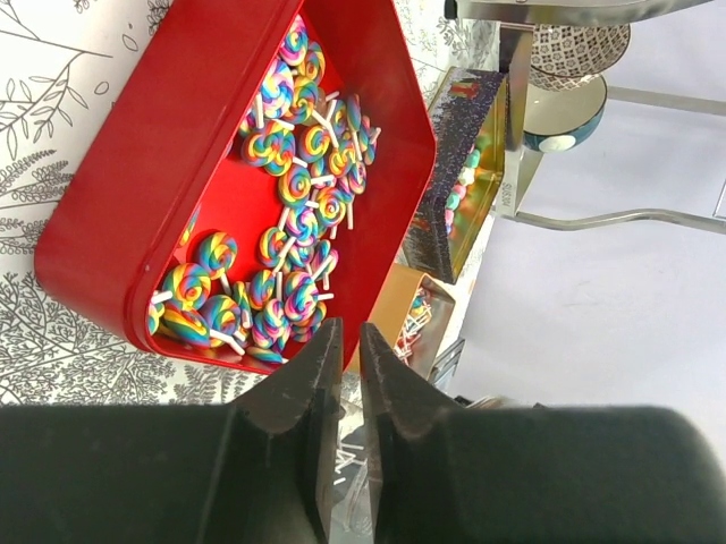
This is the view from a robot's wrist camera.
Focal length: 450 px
How far does the camera sit from the spot at pixel (722, 164)? Its depth is about 74.5 centimetres.
how far away is the spot at pixel (484, 325) from the camera in this shot Approximately 96.8 centimetres.
Find the distance between the spot at pixel (508, 87) and the camera. Roughly 44.7 centimetres.
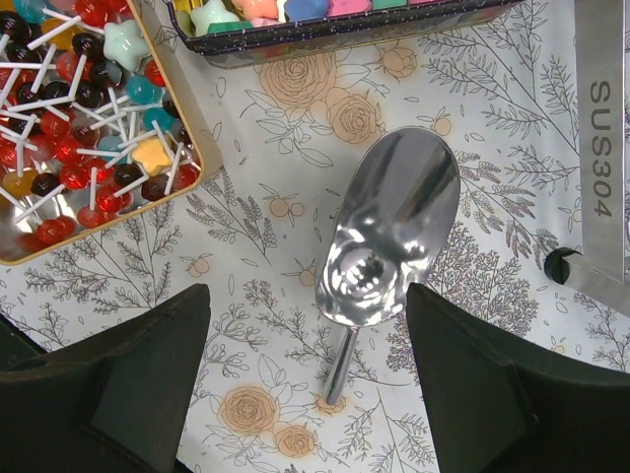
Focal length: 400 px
How far does the camera sit from the spot at pixel (149, 362)? Its depth is about 9.3 centimetres.
how far away is the spot at pixel (113, 185) from the camera in this shot Approximately 22.1 centimetres.
Find the distance between the spot at pixel (143, 79) and the camera. Roughly 20.6 centimetres.
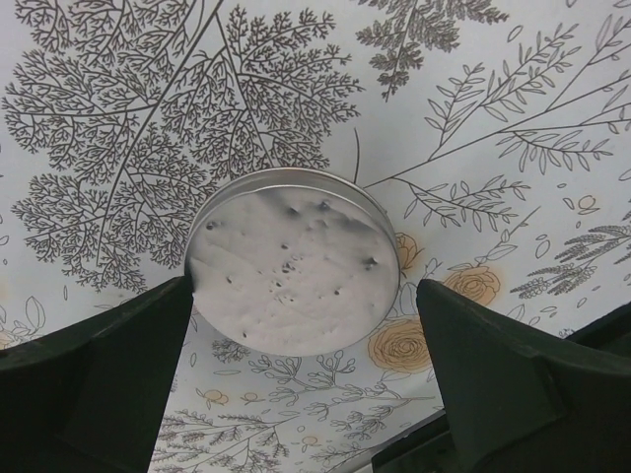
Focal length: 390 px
How far does the camera sit from the spot at pixel (363, 347)? Its depth is about 18.9 centimetres.
how far away is the spot at pixel (533, 392) from the camera in this shot Approximately 7.4 centimetres.
Find the distance between the spot at pixel (98, 87) and the camera. Roughly 12.2 centimetres.
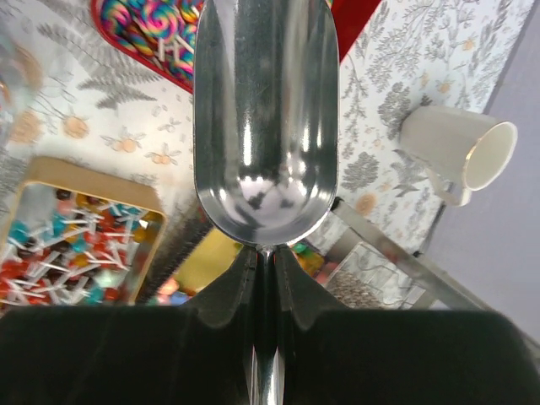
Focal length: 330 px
How far does the camera sit from the spot at pixel (186, 257)? Its depth is about 32.8 centimetres.
how far away is the spot at pixel (268, 334) from the camera in this shot Approximately 10.4 centimetres.
Find the distance between the spot at pixel (335, 81) and the camera. Roughly 11.9 centimetres.
